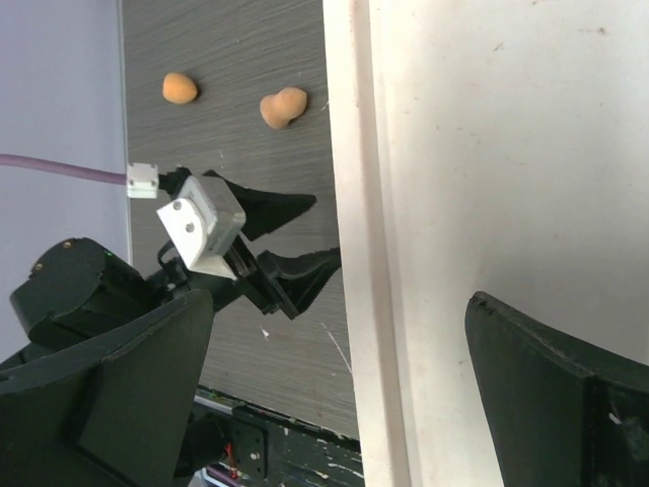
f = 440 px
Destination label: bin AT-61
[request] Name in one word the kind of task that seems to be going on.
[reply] Manipulation
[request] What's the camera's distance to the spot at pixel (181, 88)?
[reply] Maybe 59.8 cm.
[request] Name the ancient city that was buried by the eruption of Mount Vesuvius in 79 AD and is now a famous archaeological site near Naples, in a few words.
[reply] Pompeii
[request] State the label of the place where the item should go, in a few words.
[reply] Bin AT-61
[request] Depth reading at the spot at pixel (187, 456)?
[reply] 55.8 cm from the camera.
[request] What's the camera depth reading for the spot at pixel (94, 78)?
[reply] Close to 80.1 cm.
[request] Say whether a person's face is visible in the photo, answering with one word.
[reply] No
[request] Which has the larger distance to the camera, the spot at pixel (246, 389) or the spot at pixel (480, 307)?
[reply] The spot at pixel (246, 389), it's more distant.
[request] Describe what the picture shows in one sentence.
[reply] A black robotic gripper with a white bracket and a purple cable is over a dark grey wood-grain surface with two small orange-tan lumps on it, next to a large white panel with a raised edge, while dark gripper fingers show in the foreground.
